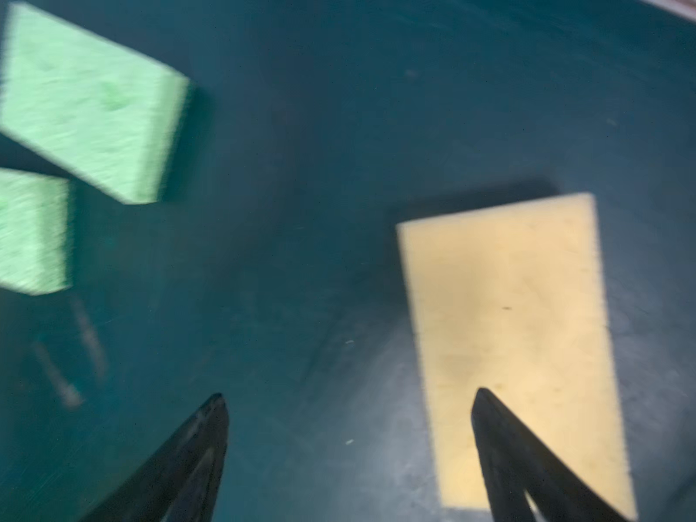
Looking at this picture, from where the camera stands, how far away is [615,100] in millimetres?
121

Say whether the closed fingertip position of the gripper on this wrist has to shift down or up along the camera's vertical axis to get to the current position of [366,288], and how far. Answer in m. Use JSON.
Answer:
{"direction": "up", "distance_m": 0.031}

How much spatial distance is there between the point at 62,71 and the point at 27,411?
0.23 metres

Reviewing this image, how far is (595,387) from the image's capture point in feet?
0.38

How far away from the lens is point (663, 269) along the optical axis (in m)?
0.12

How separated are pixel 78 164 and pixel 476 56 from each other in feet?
0.72

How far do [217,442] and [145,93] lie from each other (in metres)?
0.16

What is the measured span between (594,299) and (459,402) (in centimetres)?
6.5

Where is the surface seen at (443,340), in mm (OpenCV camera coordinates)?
(41, 31, 128)

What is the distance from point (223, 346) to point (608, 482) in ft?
0.61

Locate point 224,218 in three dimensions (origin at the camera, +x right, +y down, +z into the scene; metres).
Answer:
(-0.072, -0.024, 0.168)

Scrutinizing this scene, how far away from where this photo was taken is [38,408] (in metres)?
0.22

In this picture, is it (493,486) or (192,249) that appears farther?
(192,249)

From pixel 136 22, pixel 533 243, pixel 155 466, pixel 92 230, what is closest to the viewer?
pixel 155 466

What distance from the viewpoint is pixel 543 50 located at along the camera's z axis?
0.408 ft

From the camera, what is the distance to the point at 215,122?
0.16 metres

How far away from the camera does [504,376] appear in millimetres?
124

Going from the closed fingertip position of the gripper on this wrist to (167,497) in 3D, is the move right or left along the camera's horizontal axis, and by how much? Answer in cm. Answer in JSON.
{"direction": "left", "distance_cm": 4.0}

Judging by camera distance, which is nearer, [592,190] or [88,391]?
[592,190]

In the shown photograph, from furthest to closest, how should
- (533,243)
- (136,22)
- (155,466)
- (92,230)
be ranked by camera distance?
(92,230)
(136,22)
(533,243)
(155,466)

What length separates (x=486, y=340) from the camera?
124mm

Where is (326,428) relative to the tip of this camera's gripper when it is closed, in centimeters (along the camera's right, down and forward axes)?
(-1.0, 4.3, 7.2)

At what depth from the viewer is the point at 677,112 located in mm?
117

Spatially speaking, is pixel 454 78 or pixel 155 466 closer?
pixel 155 466

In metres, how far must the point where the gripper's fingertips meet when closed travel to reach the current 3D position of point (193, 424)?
0.04

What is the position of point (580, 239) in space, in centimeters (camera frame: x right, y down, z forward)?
(8.7, -0.8, 11.1)

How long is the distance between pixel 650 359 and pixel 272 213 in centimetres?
18.5
